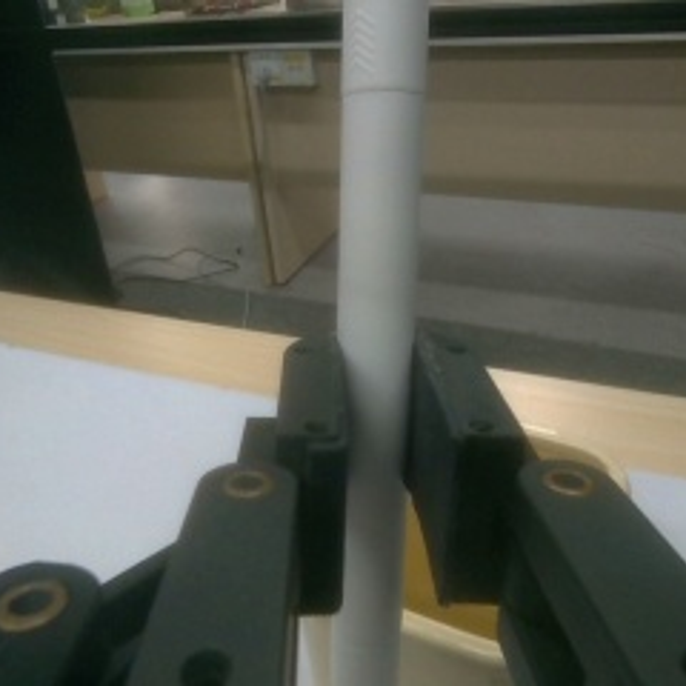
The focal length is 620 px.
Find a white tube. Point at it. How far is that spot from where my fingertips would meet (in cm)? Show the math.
Where the fingertips would meet: pixel (368, 379), depth ~ 11.2 cm
White tube: pixel (384, 41), depth ~ 8.6 cm
Forward = object depth - fingertip depth = 8.6 - 11.2 = -2.6 cm
Right of the fingertips ~ 0.0 cm
Down from the fingertips ~ -4.8 cm
Distance = sqrt(forward**2 + right**2 + down**2) = sqrt((-2.6)**2 + 0.0**2 + (-4.8)**2) = 5.5 cm
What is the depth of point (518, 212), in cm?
216.6
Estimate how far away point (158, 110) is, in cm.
160.2
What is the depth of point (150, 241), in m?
2.199
